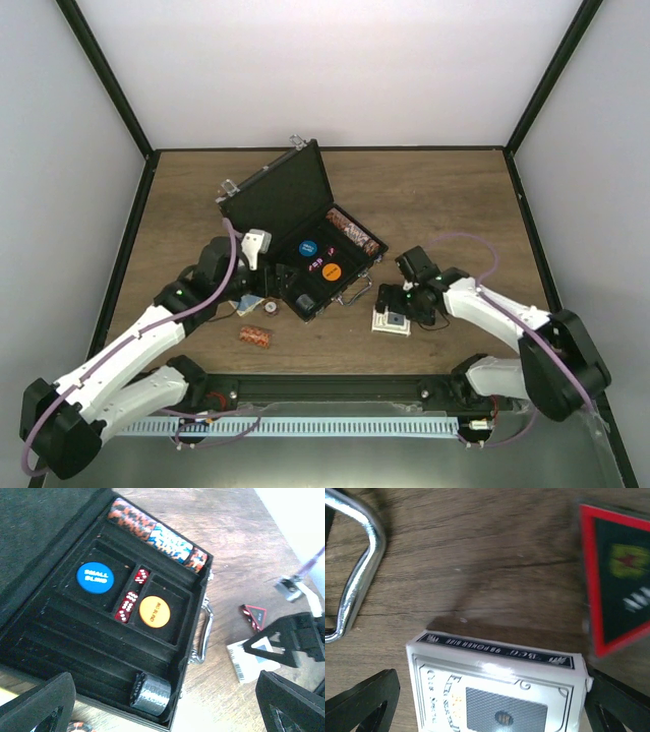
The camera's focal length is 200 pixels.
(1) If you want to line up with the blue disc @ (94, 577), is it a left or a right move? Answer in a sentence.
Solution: To bring the tool in line with the blue disc @ (94, 577), nudge it left.
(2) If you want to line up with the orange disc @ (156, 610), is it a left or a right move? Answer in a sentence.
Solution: To bring the tool in line with the orange disc @ (156, 610), nudge it left.
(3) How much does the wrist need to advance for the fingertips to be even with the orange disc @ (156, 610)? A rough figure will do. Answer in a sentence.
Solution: The orange disc @ (156, 610) lies ahead of the gripper tips, along the gripper axis, by 20 cm.
